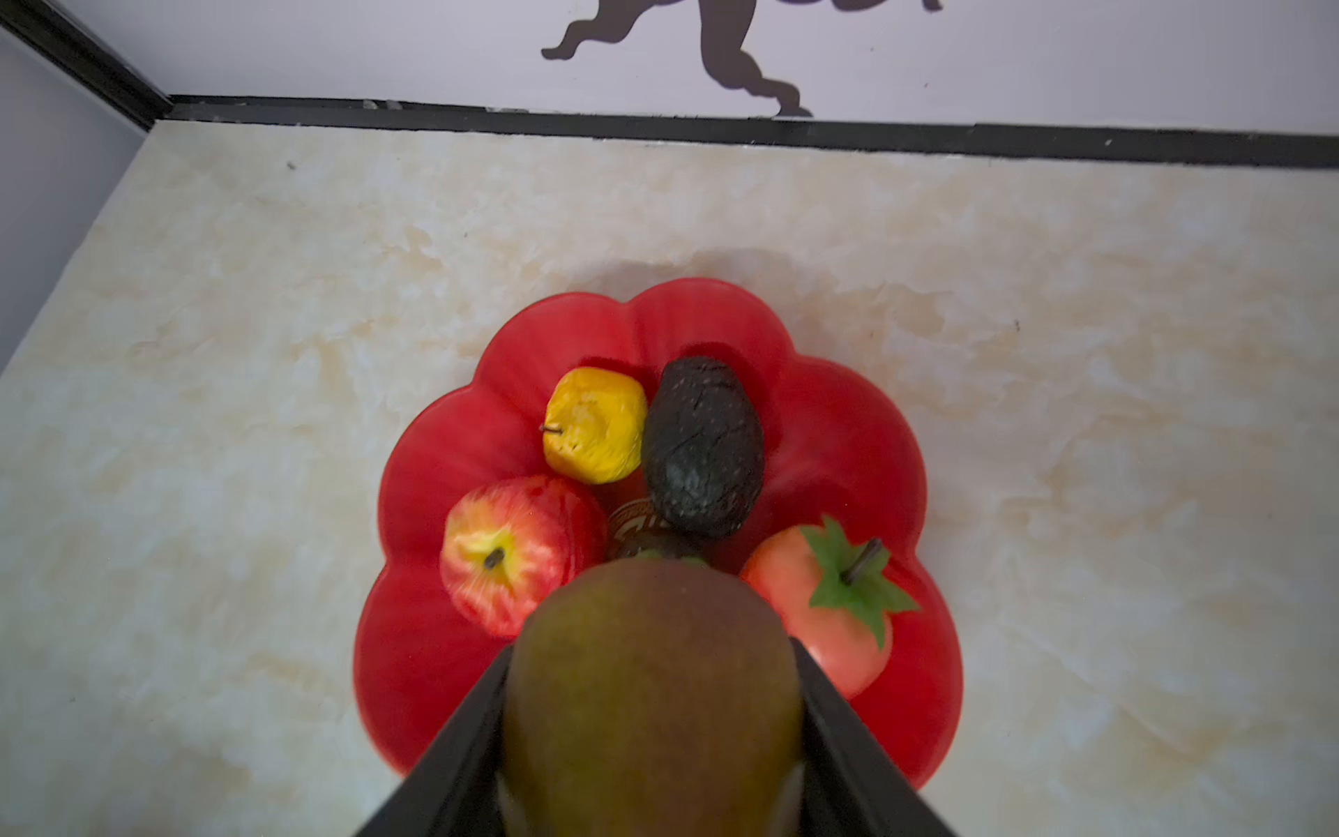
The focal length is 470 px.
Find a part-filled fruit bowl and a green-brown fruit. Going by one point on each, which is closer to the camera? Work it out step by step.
Part-filled fruit bowl: pixel (481, 455), depth: about 25.0 cm
Green-brown fruit: pixel (653, 716), depth: about 6.3 cm
Depths: 6.3 < 25.0
Answer: green-brown fruit
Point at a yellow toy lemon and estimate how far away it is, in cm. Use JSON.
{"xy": [597, 405], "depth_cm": 22.1}
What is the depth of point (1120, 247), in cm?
25.0
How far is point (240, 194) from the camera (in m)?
0.393
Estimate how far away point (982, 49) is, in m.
0.276
